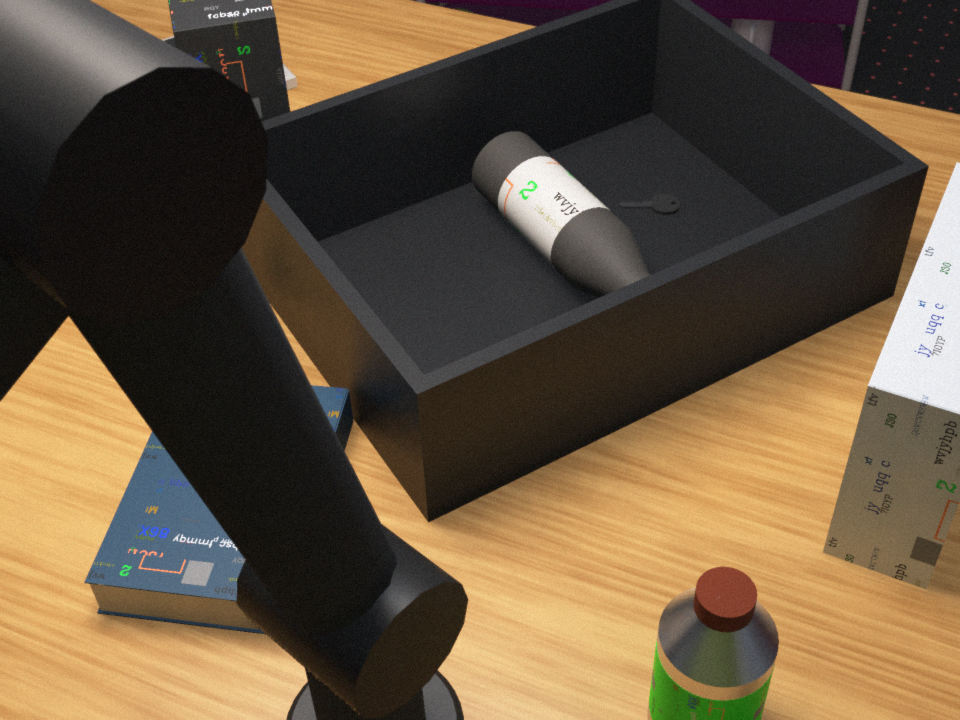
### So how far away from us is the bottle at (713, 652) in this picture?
about 63.2 cm

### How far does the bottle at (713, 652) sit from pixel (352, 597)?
about 19.7 cm

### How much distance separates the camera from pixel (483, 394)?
about 76.9 cm

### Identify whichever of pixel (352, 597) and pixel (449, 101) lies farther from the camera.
pixel (449, 101)

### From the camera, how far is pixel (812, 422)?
about 87.2 cm

